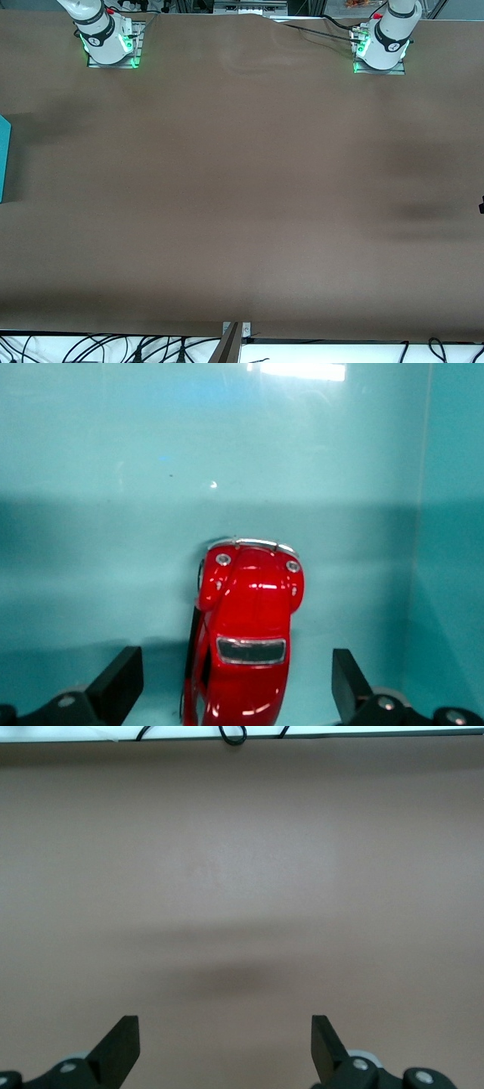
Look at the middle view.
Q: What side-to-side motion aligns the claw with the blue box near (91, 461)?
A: Left: 5.8 centimetres
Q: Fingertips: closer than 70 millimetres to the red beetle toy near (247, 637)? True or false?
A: True
